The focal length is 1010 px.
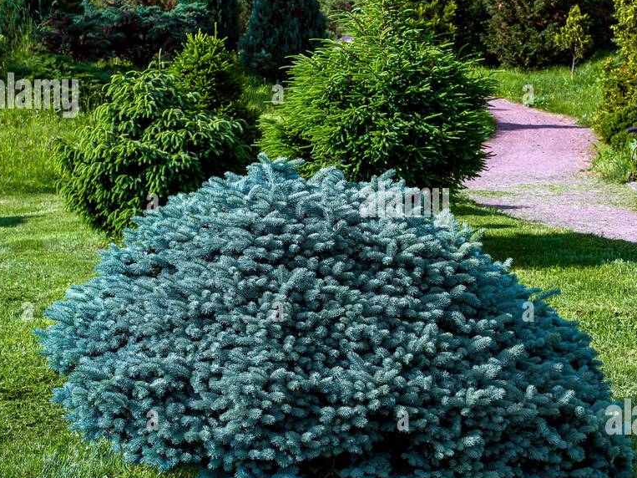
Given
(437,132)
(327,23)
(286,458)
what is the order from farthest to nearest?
(327,23), (437,132), (286,458)

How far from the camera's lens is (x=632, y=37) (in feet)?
56.7

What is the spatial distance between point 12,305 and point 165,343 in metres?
4.20

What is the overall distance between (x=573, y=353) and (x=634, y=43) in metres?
14.1

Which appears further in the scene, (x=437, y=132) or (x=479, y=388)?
(x=437, y=132)

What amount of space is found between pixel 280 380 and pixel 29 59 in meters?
17.4

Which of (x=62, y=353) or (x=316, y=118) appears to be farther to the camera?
(x=316, y=118)

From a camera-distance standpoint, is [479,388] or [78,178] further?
[78,178]

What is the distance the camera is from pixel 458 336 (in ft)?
13.8

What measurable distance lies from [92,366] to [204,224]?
0.78m

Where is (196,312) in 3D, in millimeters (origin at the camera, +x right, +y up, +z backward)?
(-501, -302, -4221)

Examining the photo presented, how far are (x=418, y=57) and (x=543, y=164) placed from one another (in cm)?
853

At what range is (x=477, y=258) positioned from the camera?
4467 mm

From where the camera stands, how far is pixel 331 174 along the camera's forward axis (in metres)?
4.96

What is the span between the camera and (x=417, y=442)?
13.1 feet

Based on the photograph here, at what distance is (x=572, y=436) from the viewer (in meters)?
4.13

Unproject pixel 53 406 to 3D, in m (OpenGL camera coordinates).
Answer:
(-1.49, -0.94, -5.80)

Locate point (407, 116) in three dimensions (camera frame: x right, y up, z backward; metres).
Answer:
(0.78, 1.07, -8.78)

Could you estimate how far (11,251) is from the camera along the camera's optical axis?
404 inches

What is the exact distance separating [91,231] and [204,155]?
8.65 feet

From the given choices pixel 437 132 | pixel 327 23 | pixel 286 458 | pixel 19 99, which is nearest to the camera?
pixel 286 458

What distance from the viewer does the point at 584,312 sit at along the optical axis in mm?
7421

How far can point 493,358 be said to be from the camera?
408 cm
